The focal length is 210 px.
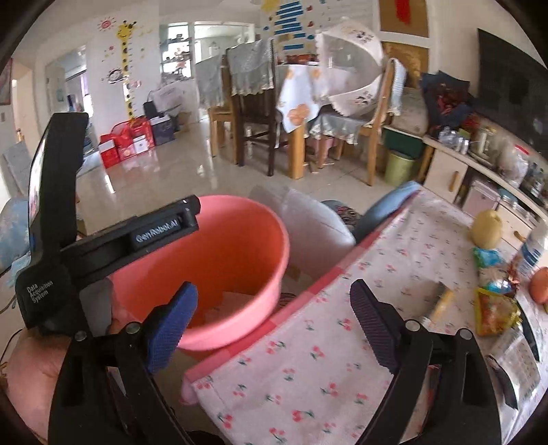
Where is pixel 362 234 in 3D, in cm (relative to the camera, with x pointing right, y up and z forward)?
(15.6, -1.4, 35.9)

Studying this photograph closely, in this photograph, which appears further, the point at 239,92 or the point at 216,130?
the point at 216,130

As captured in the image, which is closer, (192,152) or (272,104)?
(272,104)

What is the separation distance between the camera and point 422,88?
87.8cm

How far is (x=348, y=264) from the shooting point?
0.27 m

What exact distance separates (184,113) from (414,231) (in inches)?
133.53

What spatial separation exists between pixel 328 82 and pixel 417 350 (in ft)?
4.17

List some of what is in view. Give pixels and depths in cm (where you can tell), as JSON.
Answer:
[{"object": "orange fruit", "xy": [539, 284]}, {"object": "green bin", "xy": [397, 168], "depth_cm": 127.4}, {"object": "yellow fruit", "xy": [486, 229]}, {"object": "cherry-print cloth", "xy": [325, 359], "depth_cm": 16.9}, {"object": "bottle", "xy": [531, 253]}]

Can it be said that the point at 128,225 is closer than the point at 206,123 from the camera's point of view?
Yes

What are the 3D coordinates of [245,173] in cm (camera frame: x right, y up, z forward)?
(-22.4, 39.4, 152.8)

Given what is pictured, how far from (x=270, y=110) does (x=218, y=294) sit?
3.753ft

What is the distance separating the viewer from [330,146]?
171.6 cm

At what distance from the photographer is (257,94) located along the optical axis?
1148 mm

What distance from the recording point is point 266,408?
132mm

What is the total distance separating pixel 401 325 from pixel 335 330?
141 mm

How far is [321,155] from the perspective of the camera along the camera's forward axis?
5.085 ft

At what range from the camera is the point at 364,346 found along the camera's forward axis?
0.577 feet

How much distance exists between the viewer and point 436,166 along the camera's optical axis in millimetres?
1010
